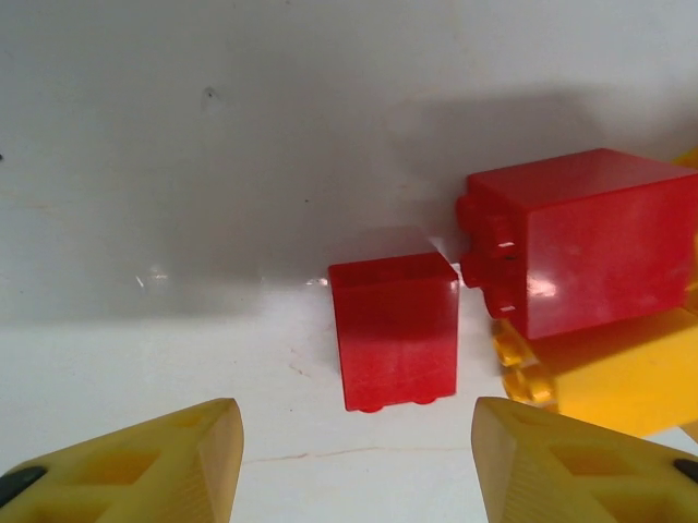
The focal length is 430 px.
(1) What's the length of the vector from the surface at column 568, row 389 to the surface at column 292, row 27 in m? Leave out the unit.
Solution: 0.106
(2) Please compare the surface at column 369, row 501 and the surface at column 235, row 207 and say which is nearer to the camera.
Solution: surface at column 235, row 207
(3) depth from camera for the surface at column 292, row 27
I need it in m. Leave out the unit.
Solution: 0.093
